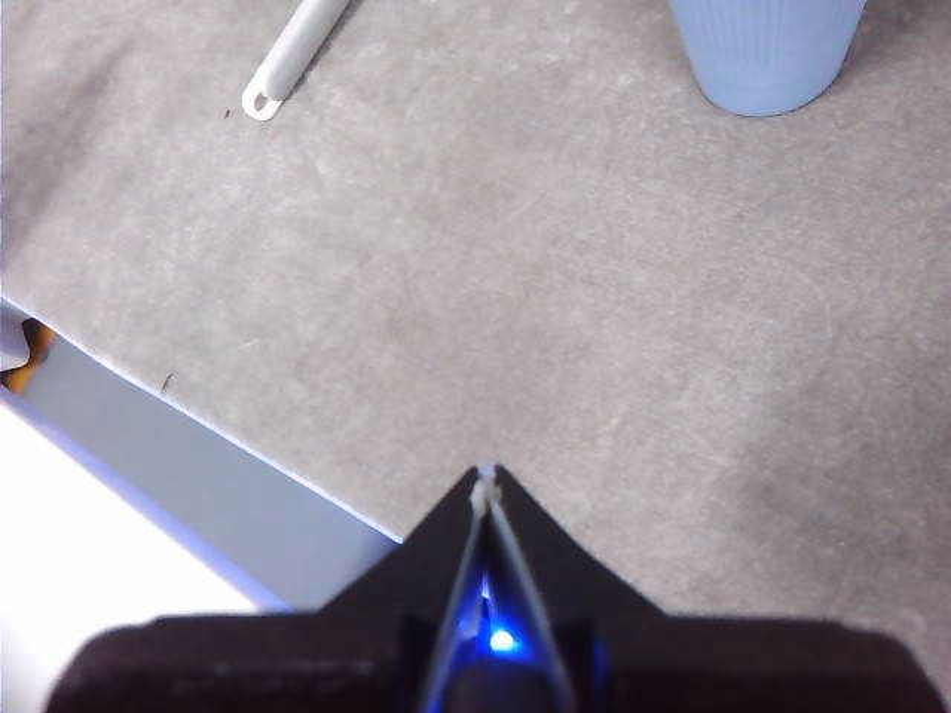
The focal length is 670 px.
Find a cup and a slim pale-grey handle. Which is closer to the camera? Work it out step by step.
Cup: at (764, 55), depth ≈ 22.7 cm
Slim pale-grey handle: at (278, 67), depth ≈ 36.3 cm
Compare the depths: 22.7 < 36.3
Closer: cup
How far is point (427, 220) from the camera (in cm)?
30.9
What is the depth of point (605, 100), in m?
0.29
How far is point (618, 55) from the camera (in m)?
0.30
